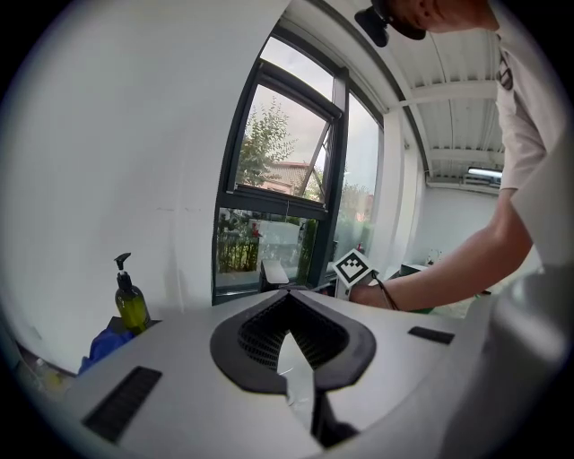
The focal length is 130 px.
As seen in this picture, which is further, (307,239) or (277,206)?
(307,239)

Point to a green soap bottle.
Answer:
(132, 304)

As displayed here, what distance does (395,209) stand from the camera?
1227 millimetres

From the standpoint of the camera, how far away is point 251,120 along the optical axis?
638mm

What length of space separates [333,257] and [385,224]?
2.298ft

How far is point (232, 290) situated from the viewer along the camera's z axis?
81.9cm

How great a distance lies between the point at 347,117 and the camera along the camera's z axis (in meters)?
0.877

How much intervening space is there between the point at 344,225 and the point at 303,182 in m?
0.718

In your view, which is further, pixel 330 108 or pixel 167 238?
pixel 330 108

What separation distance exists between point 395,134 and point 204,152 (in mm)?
1954

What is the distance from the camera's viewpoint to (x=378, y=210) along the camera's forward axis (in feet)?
4.479

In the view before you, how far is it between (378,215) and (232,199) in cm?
149.7

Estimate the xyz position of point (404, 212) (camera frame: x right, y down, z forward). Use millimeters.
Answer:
(1965, -221, 1845)

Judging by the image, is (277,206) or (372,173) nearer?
(277,206)

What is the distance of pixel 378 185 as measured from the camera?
1.604 m

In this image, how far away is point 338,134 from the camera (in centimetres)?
90.1

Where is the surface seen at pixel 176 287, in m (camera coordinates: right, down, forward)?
(-0.326, 0.180, 0.311)

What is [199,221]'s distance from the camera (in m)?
0.330
